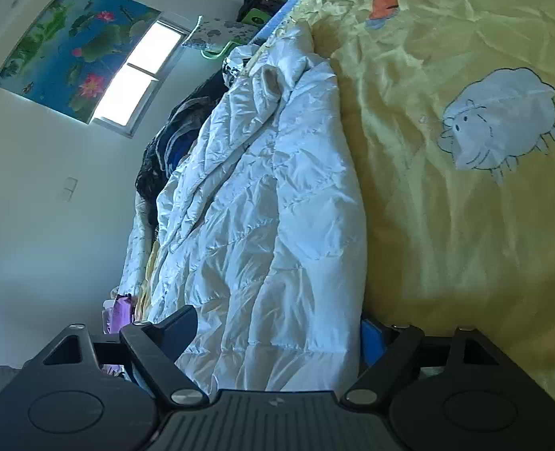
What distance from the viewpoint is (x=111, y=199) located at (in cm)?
206.3

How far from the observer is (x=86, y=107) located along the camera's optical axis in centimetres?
188.2

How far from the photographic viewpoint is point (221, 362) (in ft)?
0.631

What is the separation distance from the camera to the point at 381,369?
6.6 cm

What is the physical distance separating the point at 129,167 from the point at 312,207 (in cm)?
230.0

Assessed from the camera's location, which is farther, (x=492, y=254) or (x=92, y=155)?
(x=92, y=155)

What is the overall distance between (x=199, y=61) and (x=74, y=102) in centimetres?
112.4

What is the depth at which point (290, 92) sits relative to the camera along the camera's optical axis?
1.096 feet

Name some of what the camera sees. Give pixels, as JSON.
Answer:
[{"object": "blown-out window", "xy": [135, 77]}]

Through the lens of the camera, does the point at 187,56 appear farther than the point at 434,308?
Yes

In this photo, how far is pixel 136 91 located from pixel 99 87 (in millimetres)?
334

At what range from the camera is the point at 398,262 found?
0.465ft

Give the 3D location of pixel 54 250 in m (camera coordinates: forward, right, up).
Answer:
(1.851, -1.753, -0.174)

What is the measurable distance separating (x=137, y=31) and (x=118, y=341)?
283.0 centimetres

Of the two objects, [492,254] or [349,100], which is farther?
[349,100]

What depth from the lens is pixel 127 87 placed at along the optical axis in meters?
2.050

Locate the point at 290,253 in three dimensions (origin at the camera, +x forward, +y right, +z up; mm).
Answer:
(209, 9, -20)

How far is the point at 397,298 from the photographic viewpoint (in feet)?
0.440
